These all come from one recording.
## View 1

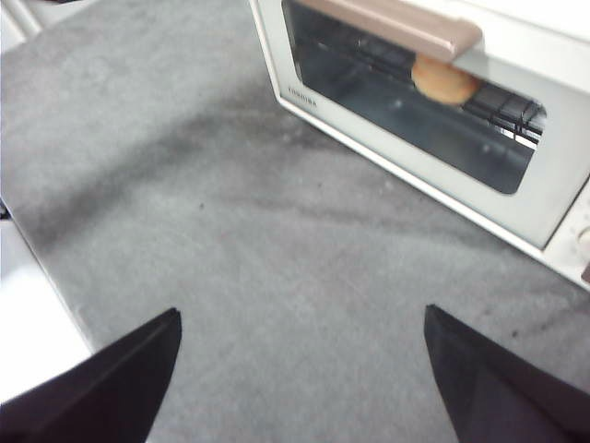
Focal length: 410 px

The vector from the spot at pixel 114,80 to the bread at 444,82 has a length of 17.6in.
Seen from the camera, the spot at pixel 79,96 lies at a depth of 21.8in.
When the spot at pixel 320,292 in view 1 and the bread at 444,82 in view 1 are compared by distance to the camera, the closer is the bread at 444,82 in view 1.
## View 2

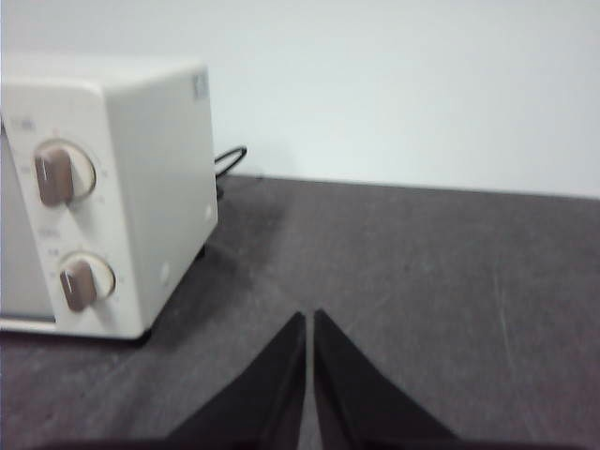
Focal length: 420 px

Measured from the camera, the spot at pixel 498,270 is 18.4in away.
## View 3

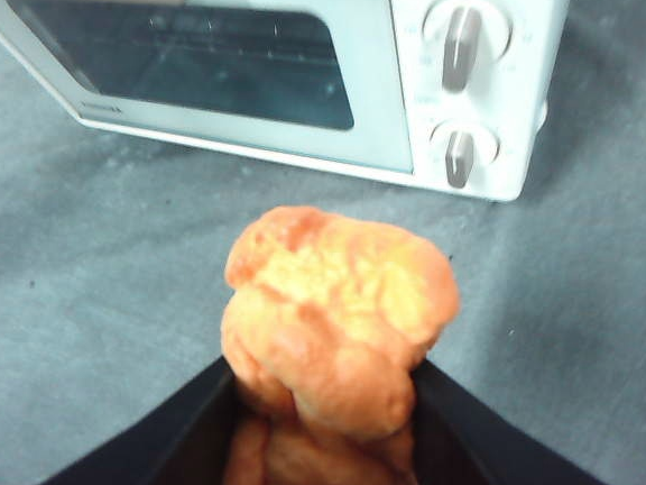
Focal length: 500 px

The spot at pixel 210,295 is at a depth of 14.1in.
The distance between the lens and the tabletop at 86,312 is 14.7in.
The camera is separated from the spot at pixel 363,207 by 14.3in.
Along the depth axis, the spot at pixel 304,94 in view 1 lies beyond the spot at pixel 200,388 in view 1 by 3.4in.
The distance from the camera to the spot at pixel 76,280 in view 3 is 15.3in.
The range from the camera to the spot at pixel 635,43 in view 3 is 14.9in.
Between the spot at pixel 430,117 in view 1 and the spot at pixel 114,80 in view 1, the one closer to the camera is the spot at pixel 430,117 in view 1.
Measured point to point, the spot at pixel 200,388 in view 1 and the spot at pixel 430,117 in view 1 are 12.7in apart.
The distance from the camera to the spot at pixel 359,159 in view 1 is 16.7in.
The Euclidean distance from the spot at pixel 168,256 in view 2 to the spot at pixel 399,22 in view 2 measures 18.9in.
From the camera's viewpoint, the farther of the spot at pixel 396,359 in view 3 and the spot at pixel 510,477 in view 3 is the spot at pixel 396,359 in view 3.
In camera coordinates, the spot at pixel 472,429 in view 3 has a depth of 3.3in.
